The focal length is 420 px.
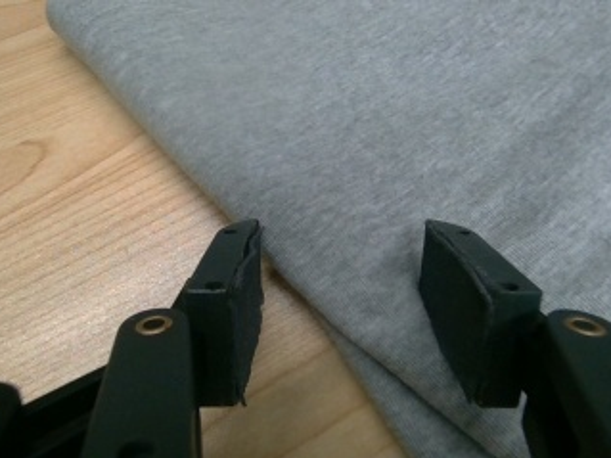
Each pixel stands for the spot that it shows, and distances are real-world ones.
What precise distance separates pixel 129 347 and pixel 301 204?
5.2cm

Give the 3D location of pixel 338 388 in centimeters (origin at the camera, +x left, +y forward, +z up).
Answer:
(-0.8, 10.2, -3.9)

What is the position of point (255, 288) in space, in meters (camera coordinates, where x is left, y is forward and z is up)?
(0.010, 0.087, -0.012)

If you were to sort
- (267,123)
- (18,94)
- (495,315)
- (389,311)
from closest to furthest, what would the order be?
(495,315)
(389,311)
(267,123)
(18,94)

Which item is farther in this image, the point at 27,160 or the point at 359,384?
the point at 27,160

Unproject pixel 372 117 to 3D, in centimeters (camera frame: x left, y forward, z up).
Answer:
(-1.9, 11.8, 3.1)

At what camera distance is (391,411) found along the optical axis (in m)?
0.09

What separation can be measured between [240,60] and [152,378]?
0.10 metres

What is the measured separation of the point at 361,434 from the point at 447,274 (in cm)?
4.4

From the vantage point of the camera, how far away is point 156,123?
0.12m

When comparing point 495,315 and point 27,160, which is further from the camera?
point 27,160

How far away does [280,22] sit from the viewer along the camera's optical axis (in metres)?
0.14

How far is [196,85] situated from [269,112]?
22mm

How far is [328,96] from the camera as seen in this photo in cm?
12.1

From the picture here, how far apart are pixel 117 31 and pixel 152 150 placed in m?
0.04

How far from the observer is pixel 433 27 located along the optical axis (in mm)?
140

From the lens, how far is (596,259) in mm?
99

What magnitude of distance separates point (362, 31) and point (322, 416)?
0.386 ft

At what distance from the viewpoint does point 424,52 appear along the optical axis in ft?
0.44

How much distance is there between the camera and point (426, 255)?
9.2 centimetres

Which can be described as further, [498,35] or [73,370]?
[498,35]

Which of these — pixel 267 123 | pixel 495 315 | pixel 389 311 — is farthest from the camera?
pixel 267 123

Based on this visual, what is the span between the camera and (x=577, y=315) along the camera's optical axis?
0.07m
